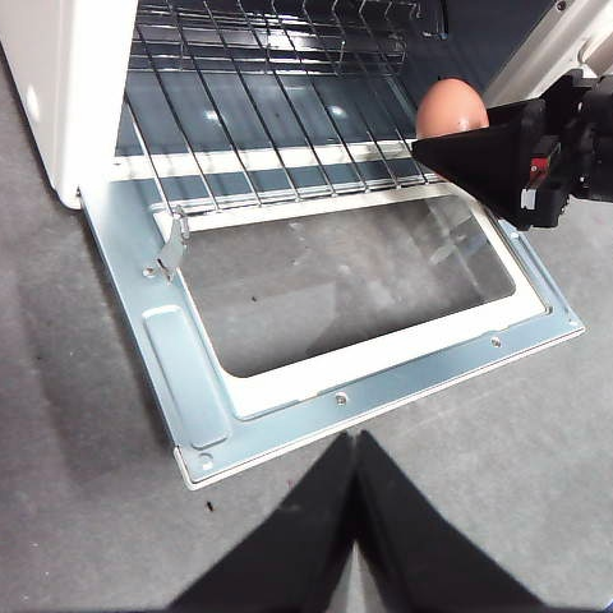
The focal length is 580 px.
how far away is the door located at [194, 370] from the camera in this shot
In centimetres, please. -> 27.3cm
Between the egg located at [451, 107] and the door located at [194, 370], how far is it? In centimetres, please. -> 23.0cm
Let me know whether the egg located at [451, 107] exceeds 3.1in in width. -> no
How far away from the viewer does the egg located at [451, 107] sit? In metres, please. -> 0.370m
